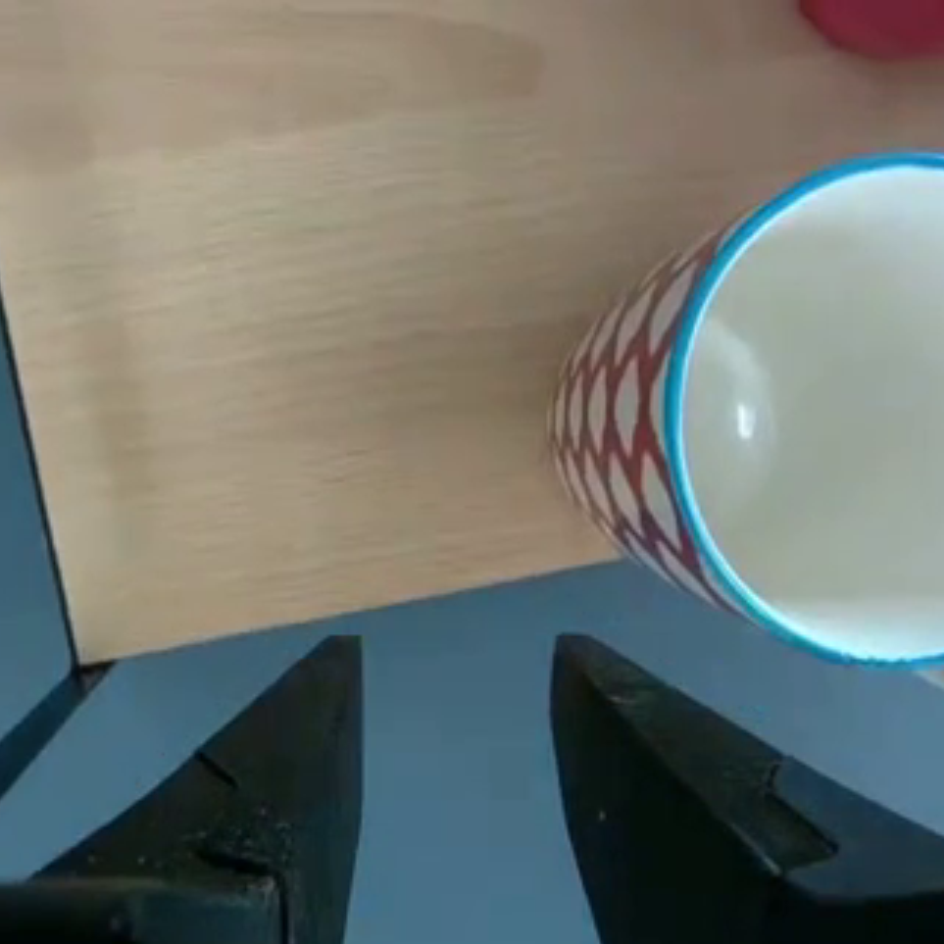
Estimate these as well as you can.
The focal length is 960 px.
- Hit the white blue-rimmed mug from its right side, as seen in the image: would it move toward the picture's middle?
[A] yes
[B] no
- A
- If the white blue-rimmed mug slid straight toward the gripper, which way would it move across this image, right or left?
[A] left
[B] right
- A
